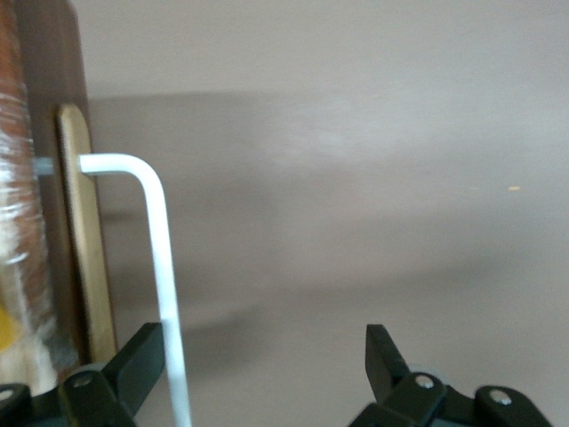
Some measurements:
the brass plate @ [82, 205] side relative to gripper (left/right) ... left
